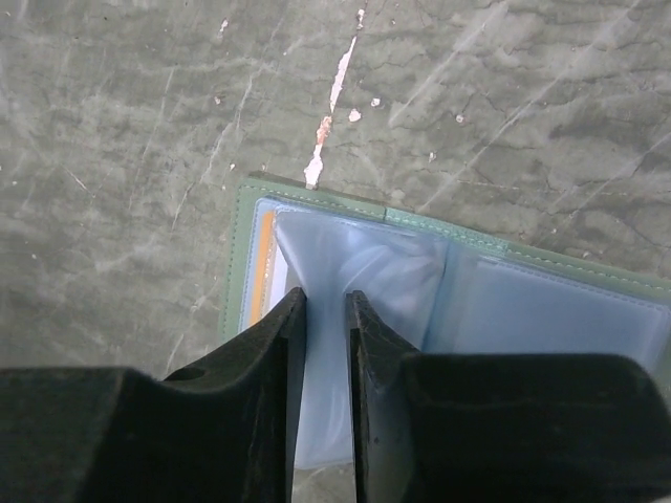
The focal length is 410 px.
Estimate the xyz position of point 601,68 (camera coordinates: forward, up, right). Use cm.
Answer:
(12.2, 5.4, 7.7)

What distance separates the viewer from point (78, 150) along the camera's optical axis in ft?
0.590

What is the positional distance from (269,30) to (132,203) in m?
0.094

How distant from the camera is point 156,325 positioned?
191 millimetres

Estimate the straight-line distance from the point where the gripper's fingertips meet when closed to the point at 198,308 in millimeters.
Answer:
70

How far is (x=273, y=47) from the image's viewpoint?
0.481ft

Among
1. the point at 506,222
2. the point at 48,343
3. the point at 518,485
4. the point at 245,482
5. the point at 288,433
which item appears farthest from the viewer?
the point at 48,343

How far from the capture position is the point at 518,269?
0.141m

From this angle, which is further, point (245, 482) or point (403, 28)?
point (403, 28)

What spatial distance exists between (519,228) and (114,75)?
0.168 metres

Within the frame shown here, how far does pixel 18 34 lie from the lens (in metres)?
0.174

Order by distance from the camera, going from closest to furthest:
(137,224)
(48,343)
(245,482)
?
(245,482), (137,224), (48,343)

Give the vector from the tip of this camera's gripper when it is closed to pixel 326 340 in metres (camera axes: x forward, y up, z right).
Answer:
(0.007, -0.018, -0.003)

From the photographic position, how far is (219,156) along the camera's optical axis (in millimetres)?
162

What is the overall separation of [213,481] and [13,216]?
205 mm

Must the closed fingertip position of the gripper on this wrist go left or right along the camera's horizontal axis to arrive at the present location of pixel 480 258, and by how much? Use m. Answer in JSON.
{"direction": "right", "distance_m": 0.051}

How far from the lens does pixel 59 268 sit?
199 mm

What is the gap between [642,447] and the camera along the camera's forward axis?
0.097 ft

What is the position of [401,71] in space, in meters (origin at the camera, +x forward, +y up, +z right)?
(0.137, 0.059, 0.019)

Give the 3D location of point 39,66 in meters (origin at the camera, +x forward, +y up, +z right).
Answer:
(0.175, 0.078, -0.130)

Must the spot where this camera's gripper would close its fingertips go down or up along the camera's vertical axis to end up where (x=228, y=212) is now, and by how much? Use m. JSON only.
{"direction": "up", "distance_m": 0.032}

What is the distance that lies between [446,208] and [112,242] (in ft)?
0.485

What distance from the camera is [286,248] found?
0.158 meters

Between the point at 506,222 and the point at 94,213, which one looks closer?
the point at 506,222

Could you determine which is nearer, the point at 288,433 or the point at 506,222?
the point at 288,433

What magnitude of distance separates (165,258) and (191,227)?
2.1 centimetres

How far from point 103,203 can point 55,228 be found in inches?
1.32
